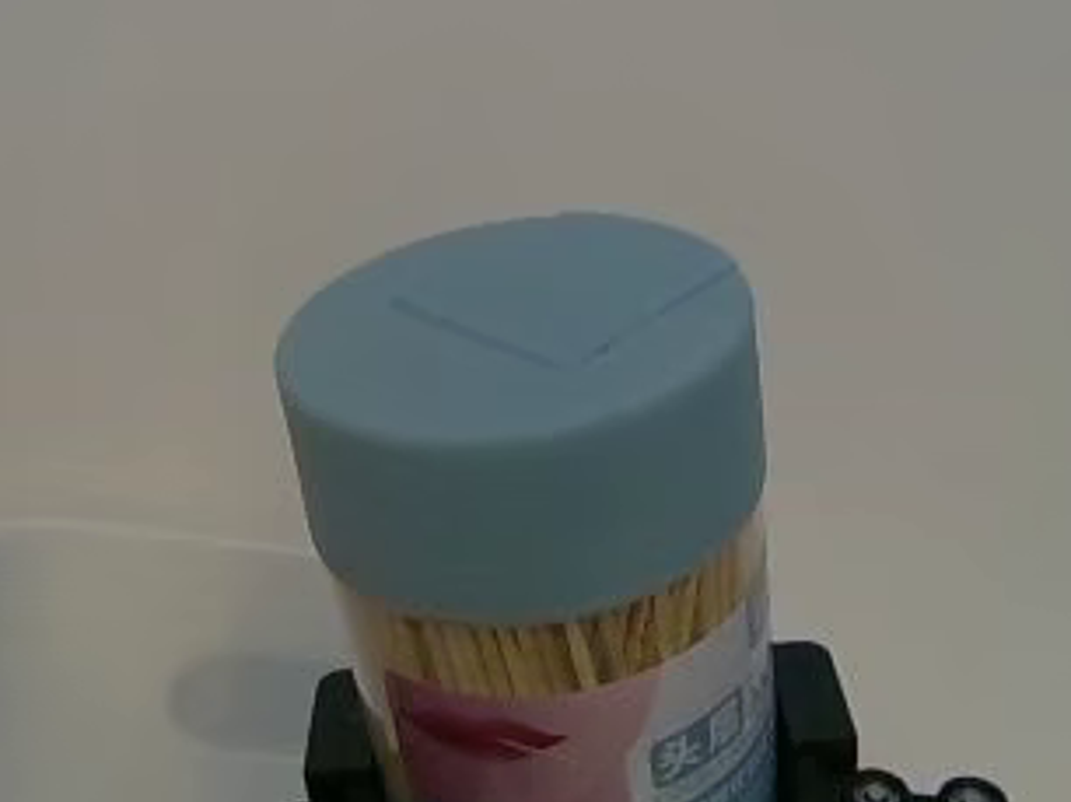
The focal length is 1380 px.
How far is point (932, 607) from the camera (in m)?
0.385
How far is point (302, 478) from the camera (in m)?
0.126
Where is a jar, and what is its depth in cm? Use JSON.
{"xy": [526, 397], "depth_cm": 11.5}
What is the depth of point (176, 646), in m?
0.316
